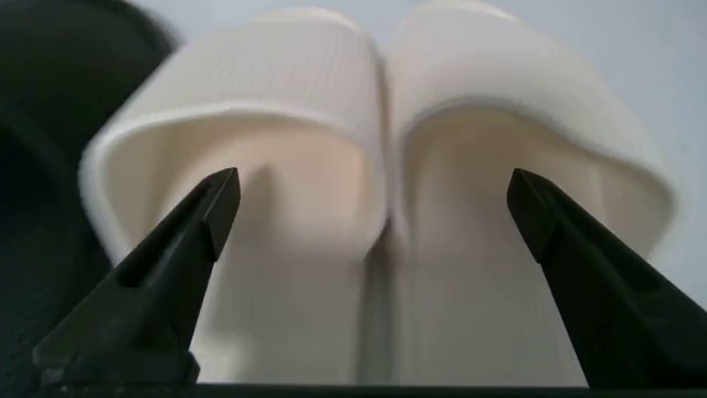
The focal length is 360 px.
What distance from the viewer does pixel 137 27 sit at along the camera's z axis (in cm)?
19.3

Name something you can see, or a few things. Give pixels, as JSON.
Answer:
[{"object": "white slippers", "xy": [330, 122]}]
